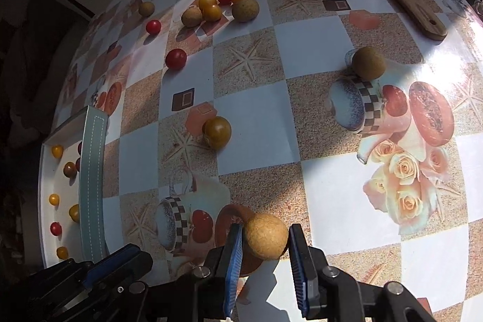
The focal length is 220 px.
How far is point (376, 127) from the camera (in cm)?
13.5
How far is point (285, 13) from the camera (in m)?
0.167
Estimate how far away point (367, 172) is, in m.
0.135
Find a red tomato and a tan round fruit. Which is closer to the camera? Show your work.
Red tomato: at (177, 57), depth ≈ 17.5 cm
Tan round fruit: at (265, 231), depth ≈ 10.7 cm
Comparison: 10.7 < 17.5
Answer: tan round fruit
